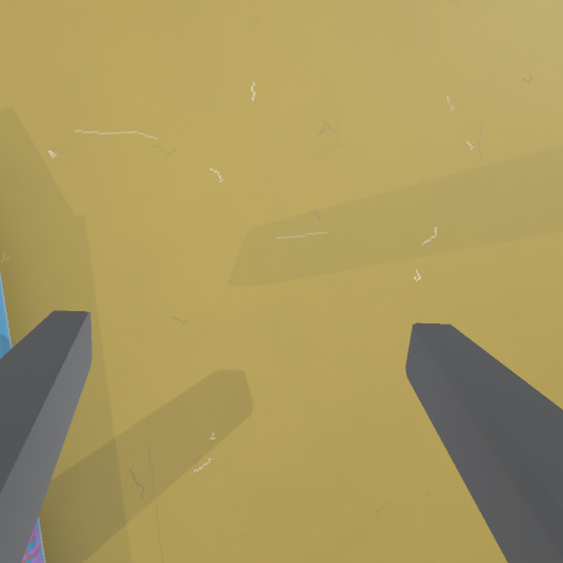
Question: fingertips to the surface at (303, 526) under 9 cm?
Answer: Yes

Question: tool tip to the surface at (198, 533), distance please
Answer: 6.2 cm

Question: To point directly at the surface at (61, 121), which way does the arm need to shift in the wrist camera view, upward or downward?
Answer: Up

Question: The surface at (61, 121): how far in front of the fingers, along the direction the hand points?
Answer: 2.8 cm

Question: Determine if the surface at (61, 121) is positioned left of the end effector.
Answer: Yes

